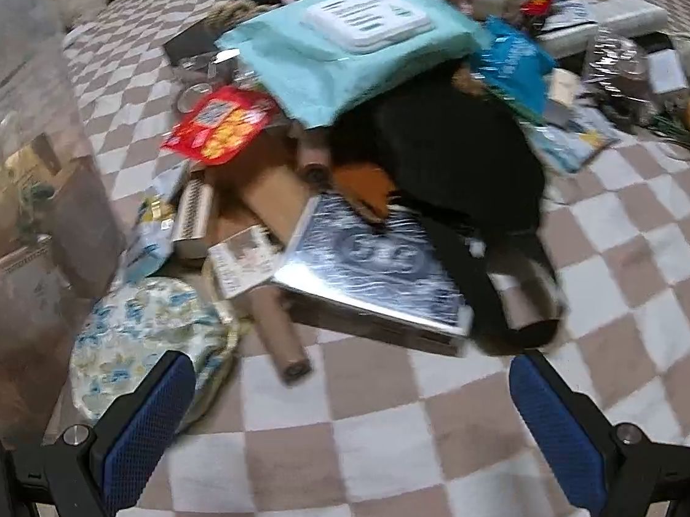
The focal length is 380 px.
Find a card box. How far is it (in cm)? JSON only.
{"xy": [377, 273], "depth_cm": 16.8}
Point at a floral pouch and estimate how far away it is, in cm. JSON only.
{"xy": [143, 340], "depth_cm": 15.8}
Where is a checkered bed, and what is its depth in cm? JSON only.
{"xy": [383, 445], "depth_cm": 14.0}
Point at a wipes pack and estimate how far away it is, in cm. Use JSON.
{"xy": [352, 39], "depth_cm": 18.6}
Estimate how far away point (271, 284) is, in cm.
18.0
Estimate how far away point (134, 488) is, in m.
0.065
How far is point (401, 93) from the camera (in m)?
0.206
